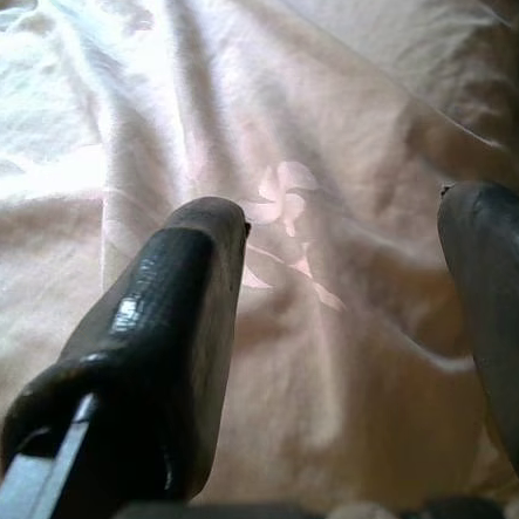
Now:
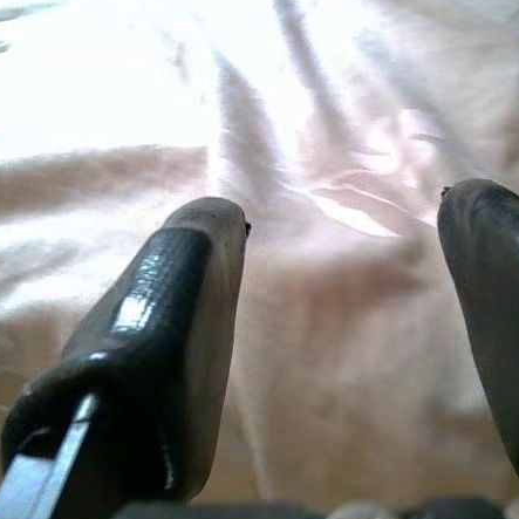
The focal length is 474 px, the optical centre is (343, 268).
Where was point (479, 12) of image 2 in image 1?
[370, 53]
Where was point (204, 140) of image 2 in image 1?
[106, 192]
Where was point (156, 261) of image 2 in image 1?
on the gripper
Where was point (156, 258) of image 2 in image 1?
on the gripper
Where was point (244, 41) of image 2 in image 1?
[148, 91]
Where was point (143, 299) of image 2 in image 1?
on the gripper
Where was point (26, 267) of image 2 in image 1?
out of view
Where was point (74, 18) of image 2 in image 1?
out of view
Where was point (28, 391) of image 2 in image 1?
on the gripper
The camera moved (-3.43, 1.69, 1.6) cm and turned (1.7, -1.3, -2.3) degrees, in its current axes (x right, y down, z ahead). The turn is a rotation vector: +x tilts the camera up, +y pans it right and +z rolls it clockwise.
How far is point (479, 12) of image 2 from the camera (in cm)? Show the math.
Same point in image 1: (370, 53)
Lens distortion: small
With the camera's turn undone = (370, 53) rotated by (-1.7, 1.3, 2.3) degrees = (389, 71)
Parallax in x = 389 - 479 = -90 px
Pixels from centre = 389 - 343 = 46 px
Depth = (focal length * move right - pixels from centre * move ahead) / parallax = (474 * (-3.43) - 46 * 1.6) / (-90) = (-1625.82 - 73.6) / (-90) = -1699.42 / (-90) = 18.9 cm
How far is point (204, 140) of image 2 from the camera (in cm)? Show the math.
Same point in image 1: (106, 192)
Lens distortion: small
With the camera's turn undone = (106, 192) rotated by (-1.7, 1.3, 2.3) degrees = (123, 198)
Parallax in x = 123 - 204 = -81 px
Pixels from centre = 123 - 343 = -220 px
Depth = (focal length * move right - pixels from centre * move ahead) / parallax = (474 * (-3.43) - (-220) * 1.6) / (-81) = (-1625.82 - (-352)) / (-81) = -1273.82 / (-81) = 15.7 cm
